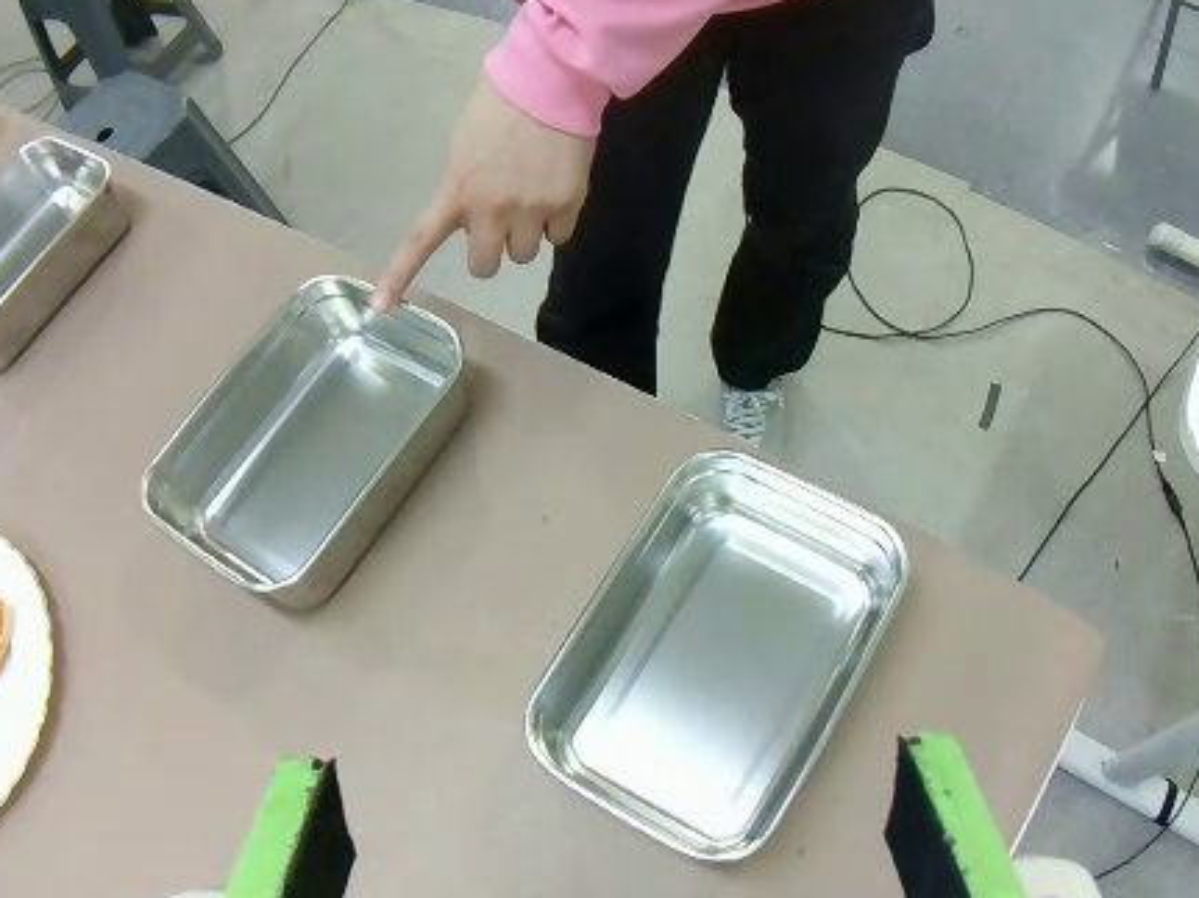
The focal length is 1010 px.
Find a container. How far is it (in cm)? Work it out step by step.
Pixel: (315, 435)
Edges: (213, 565), (415, 310)
Apparent size = sqrt((415 - 213)^2 + (565 - 310)^2) = 325 px
Real size ≈ 19.0 cm
Distance = focal length * real size / apparent size = 1010 * 19.0 / 325 = 59.0 cm
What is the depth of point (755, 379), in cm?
147.2
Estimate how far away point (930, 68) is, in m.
1.821
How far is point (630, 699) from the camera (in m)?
0.502
